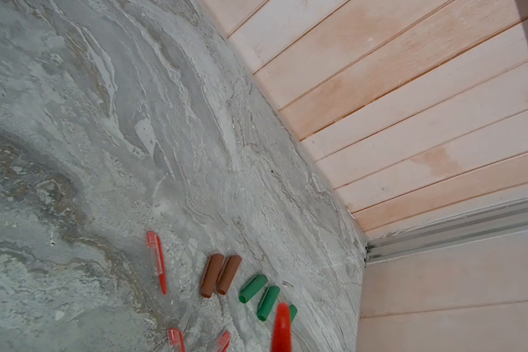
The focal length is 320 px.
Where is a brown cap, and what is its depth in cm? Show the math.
Location: (235, 259)
Edge pixels: (219, 293), (236, 255)
Apparent size = √((236 − 219)² + (293 − 255)²) = 42 px
True size ≈ 4.1 cm
Depth = focal length × true size / apparent size = 320 × 4.1 / 42 = 31.2 cm
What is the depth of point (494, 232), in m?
0.56
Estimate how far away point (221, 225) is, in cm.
35.1
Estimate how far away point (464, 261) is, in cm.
56.8
